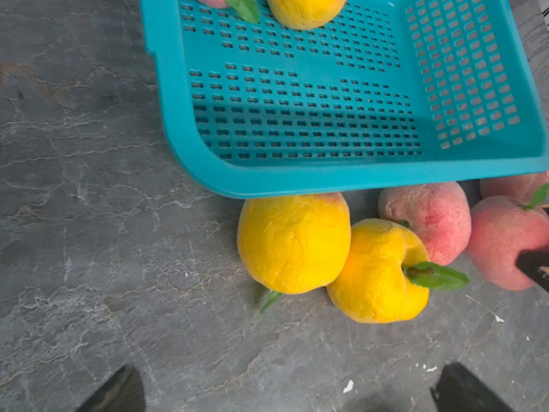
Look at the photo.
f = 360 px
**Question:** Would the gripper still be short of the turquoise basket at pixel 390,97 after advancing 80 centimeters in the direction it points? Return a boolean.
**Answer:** False

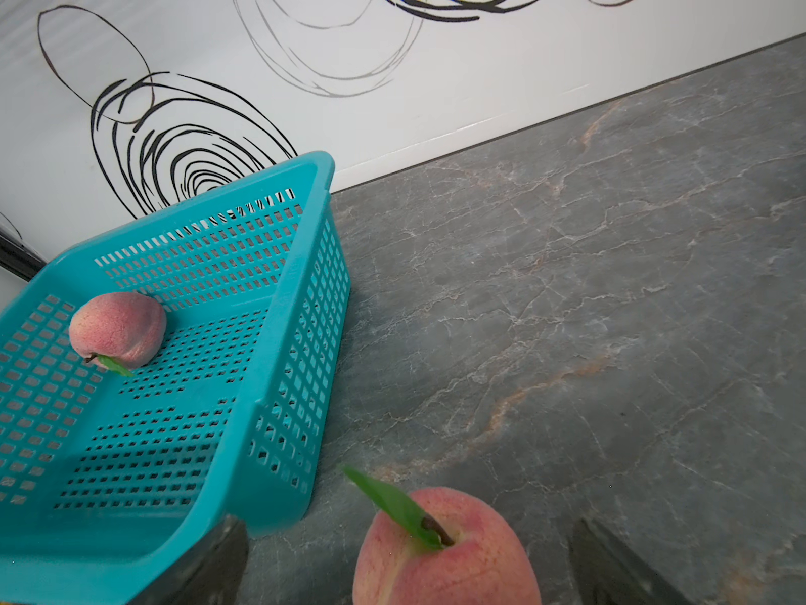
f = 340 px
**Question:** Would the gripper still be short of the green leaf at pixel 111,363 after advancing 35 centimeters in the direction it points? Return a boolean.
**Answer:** False

